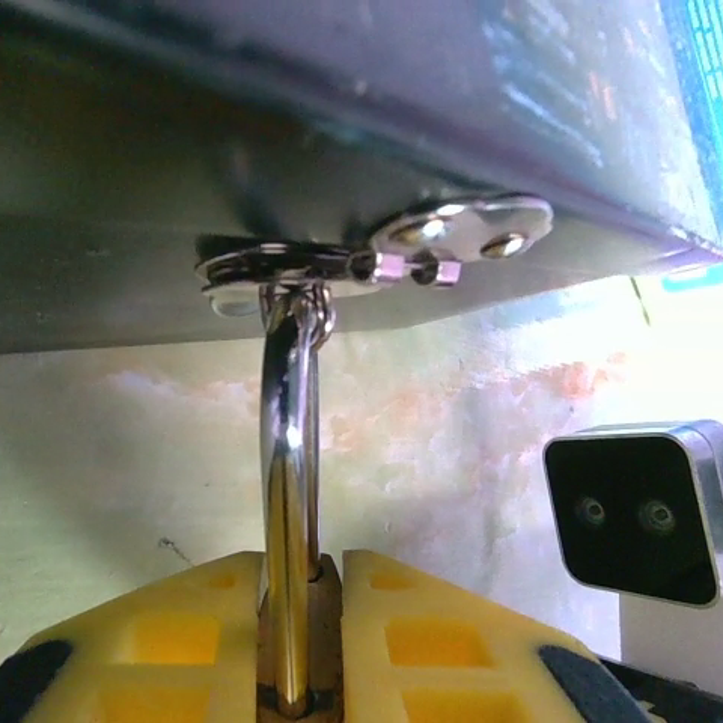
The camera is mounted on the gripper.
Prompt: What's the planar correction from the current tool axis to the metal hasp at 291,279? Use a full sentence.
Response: To aim the arm at the metal hasp at 291,279, jog it 1 millimetre left and 46 millimetres up.

